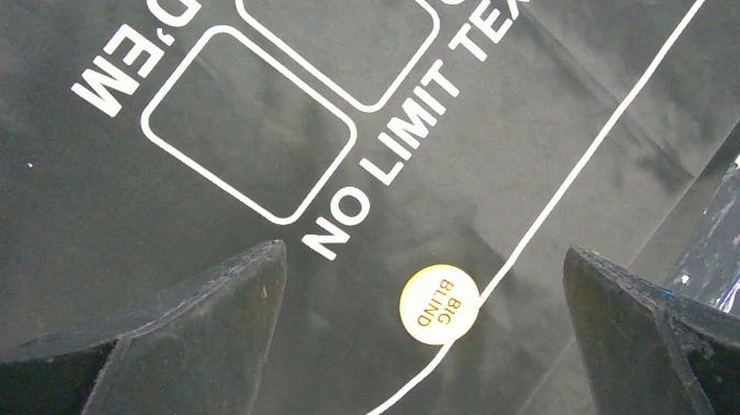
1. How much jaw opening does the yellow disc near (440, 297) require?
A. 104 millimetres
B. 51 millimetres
B. 51 millimetres
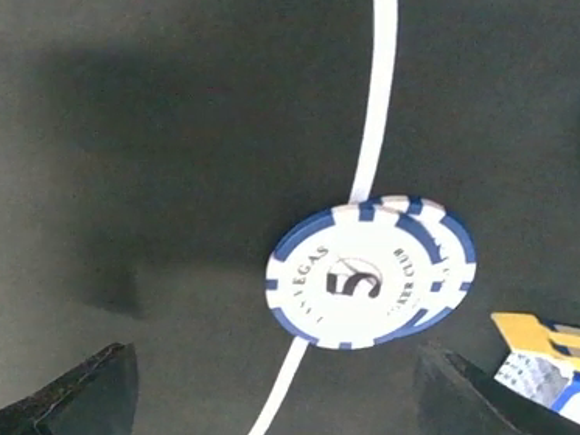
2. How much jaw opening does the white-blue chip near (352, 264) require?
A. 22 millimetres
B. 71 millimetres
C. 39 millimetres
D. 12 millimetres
C. 39 millimetres
